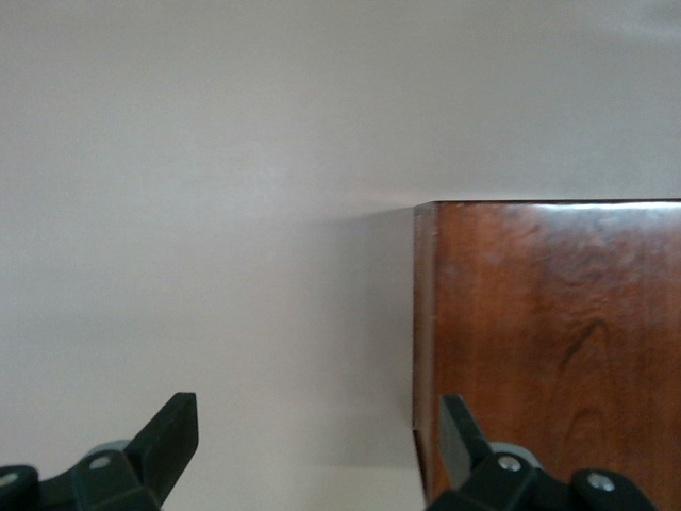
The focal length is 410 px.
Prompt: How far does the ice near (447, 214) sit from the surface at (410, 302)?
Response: not in frame

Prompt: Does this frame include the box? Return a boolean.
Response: true

